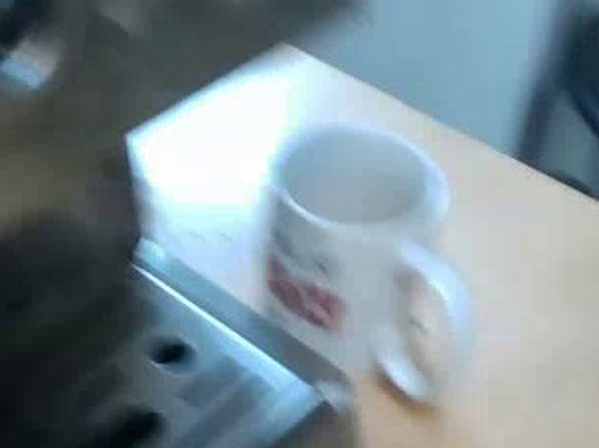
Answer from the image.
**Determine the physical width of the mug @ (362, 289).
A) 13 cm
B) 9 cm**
B

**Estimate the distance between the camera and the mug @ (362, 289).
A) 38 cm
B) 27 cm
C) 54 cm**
C

